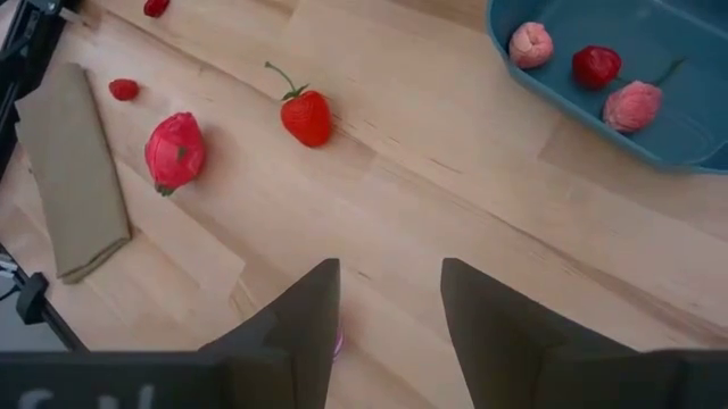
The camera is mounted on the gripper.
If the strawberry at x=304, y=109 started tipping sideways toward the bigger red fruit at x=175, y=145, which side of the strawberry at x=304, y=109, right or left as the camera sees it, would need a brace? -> Left
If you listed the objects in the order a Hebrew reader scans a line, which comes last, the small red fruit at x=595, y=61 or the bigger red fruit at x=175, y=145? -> The bigger red fruit
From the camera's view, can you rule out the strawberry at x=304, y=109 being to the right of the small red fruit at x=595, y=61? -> Yes
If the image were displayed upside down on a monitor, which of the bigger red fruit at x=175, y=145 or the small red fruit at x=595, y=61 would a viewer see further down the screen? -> The small red fruit
